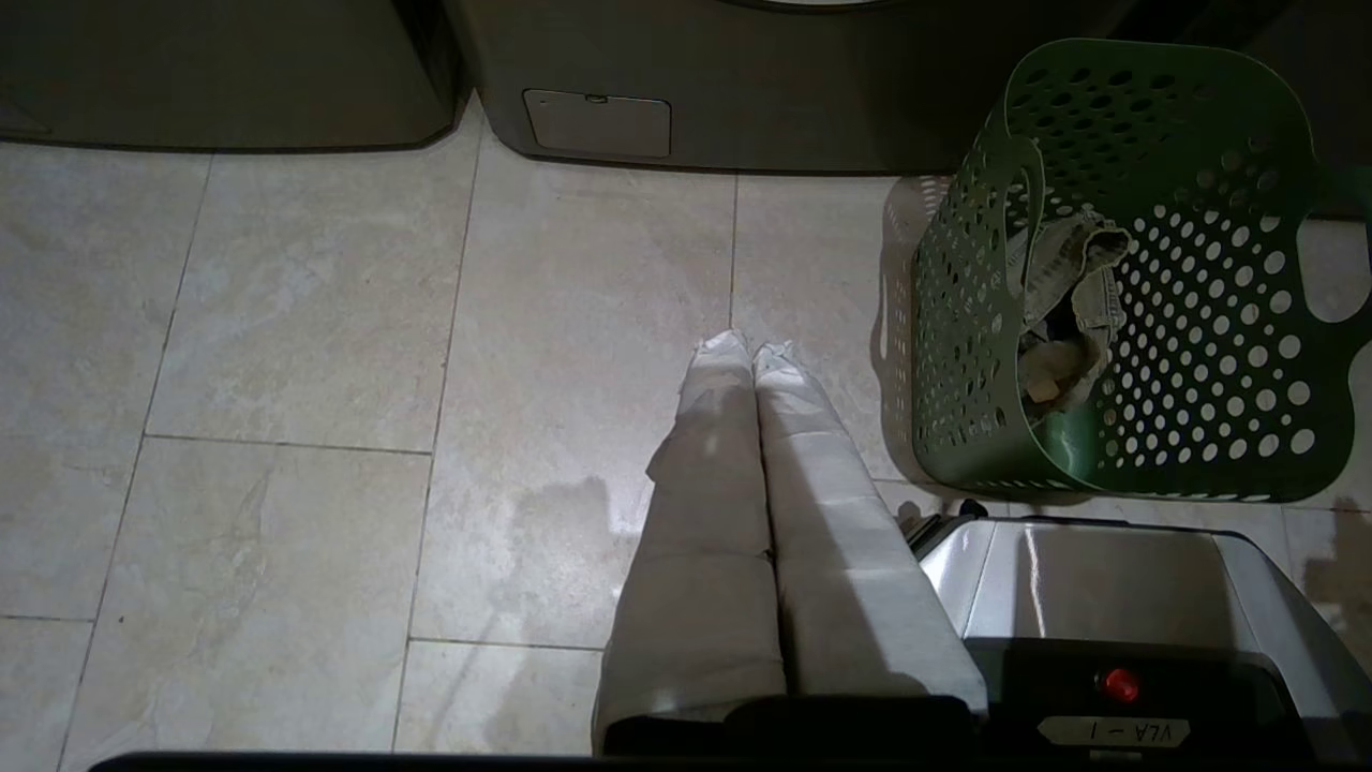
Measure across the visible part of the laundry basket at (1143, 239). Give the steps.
Real span ≈ 45.6 cm
Edges: (1139, 494), (1147, 44)
Span in pixels = √((1147 - 1139)² + (494 - 44)²) = 450 px
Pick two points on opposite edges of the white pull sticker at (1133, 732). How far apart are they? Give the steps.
Real span ≈ 11.7 cm
Edges: (1039, 730), (1188, 734)
Span in pixels = √((1188 - 1039)² + (734 - 730)²) = 149 px
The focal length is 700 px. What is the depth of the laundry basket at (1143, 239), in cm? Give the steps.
Distance = focal length · real span / span in pixels = 700 · 45.6 / 450 = 70.9 cm
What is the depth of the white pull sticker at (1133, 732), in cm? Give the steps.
Distance = focal length · real span / span in pixels = 700 · 11.7 / 149 = 55.0 cm
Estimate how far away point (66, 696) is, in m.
0.798
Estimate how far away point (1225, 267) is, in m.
0.685
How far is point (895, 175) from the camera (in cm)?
95.8
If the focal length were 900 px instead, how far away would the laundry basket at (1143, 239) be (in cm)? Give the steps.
Distance = focal length · real span / span in pixels = 900 · 45.6 / 450 = 91.2 cm
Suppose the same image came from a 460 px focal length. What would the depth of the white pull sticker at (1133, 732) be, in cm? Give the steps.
Distance = focal length · real span / span in pixels = 460 · 11.7 / 149 = 36.1 cm
